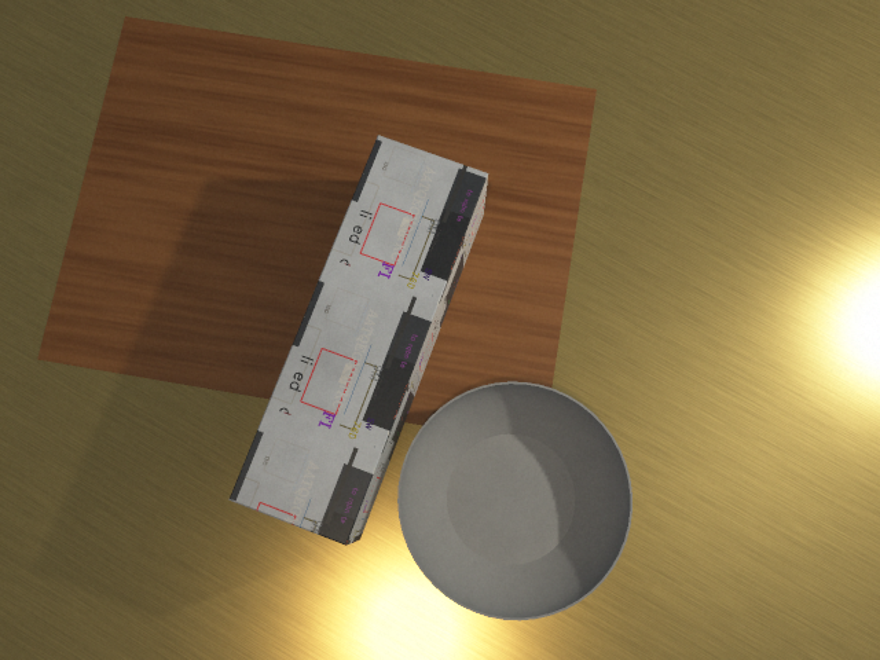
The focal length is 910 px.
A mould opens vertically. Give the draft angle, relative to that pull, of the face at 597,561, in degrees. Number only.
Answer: 32
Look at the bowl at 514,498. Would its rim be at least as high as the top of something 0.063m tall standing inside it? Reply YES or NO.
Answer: NO.
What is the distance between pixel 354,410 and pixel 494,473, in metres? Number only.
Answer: 0.121
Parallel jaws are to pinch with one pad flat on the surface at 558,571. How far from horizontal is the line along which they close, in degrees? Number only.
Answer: 46
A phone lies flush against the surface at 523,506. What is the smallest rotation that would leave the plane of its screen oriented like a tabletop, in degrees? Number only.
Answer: 0
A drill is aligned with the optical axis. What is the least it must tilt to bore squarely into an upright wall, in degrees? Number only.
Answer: 79
